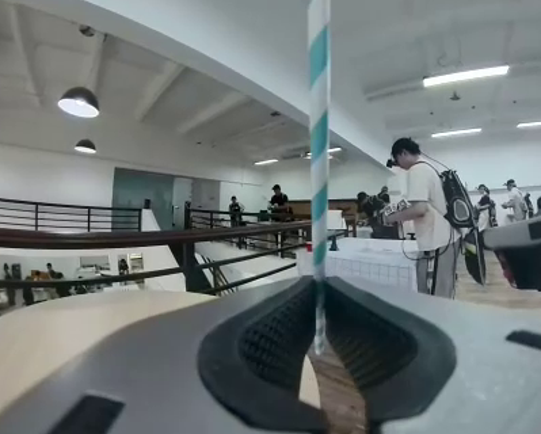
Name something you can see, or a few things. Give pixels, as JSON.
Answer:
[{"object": "straw", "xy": [319, 148]}]

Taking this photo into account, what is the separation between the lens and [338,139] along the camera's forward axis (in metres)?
2.73

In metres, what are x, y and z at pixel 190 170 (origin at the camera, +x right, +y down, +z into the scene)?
(-2.866, -1.572, 7.177)

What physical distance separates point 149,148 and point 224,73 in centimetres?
596.7

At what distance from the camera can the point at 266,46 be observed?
1.58 metres

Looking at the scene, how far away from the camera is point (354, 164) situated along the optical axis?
20.704 ft

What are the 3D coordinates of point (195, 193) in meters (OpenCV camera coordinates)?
(-2.766, -0.818, 7.635)

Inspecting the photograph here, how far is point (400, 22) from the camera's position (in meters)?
1.66

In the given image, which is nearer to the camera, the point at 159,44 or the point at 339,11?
the point at 159,44

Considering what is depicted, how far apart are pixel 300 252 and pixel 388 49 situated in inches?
133.41

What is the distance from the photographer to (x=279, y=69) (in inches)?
67.97

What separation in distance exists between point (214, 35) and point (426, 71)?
12.329 ft

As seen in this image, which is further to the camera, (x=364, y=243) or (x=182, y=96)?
(x=182, y=96)

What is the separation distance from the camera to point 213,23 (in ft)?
3.85

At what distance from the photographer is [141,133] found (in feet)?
19.19

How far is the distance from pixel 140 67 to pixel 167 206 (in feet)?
15.20

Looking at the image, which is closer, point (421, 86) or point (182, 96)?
point (421, 86)

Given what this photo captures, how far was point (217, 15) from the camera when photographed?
118.7cm
